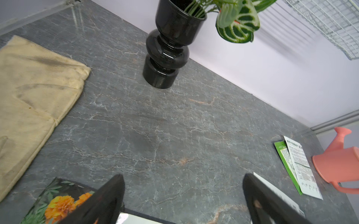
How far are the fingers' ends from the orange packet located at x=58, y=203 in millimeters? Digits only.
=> 188
